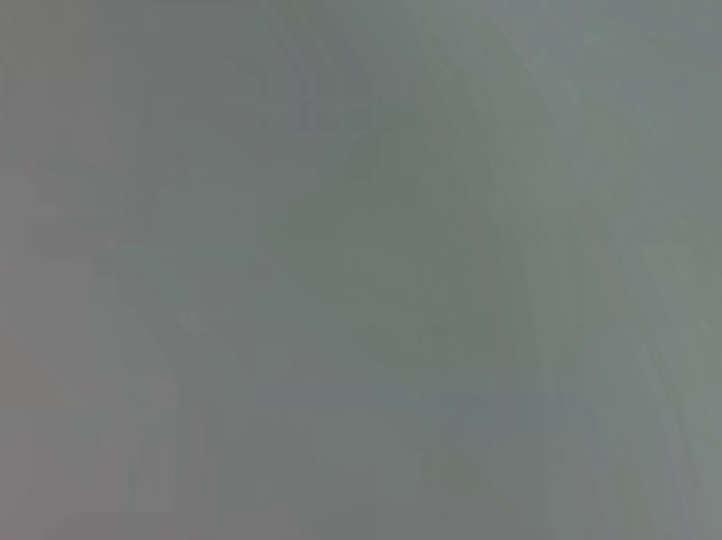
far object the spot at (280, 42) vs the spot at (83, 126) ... the spot at (280, 42)
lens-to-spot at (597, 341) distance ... 21.7 in
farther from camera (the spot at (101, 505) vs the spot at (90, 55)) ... the spot at (90, 55)
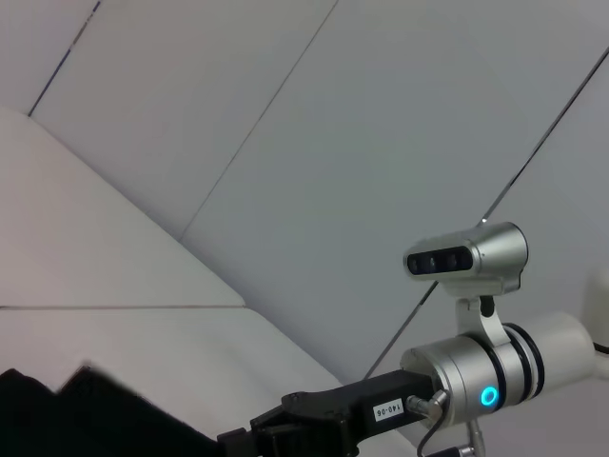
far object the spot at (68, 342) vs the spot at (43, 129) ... the spot at (43, 129)
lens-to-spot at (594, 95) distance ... 31.3 in
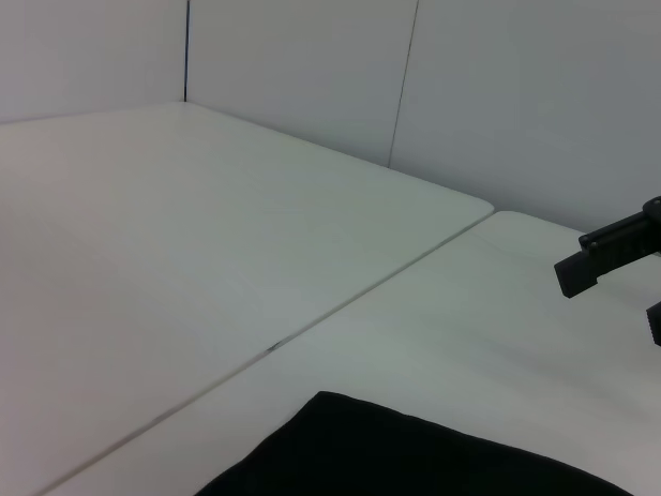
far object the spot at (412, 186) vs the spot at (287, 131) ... the spot at (287, 131)
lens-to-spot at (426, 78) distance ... 35.1 in
